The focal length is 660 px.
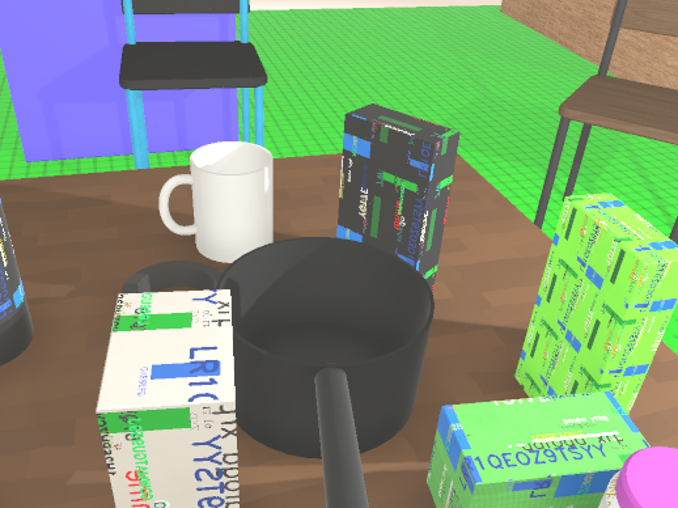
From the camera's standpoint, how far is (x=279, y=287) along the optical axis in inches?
23.48

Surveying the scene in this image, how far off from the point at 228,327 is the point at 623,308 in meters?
0.26

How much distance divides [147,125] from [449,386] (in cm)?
222.4

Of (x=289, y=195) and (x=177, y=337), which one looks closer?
(x=177, y=337)

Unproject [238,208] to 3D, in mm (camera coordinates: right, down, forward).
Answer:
(-103, -46, 680)

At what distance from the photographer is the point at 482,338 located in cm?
63.0

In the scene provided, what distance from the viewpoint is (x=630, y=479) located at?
34.7 centimetres

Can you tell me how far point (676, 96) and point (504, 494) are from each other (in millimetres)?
2012

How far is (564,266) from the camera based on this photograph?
0.50m

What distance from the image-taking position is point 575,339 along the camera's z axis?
1.620 feet

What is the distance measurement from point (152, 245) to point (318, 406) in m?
0.39

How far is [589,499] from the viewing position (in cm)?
41.9

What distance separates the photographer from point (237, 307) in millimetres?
563

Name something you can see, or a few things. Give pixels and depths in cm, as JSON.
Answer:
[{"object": "pot", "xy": [329, 324], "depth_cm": 62.8}, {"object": "box", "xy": [526, 470], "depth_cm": 40.0}]

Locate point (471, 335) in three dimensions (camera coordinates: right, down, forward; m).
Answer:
(0.126, 0.078, 0.632)

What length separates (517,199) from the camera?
244.6 cm
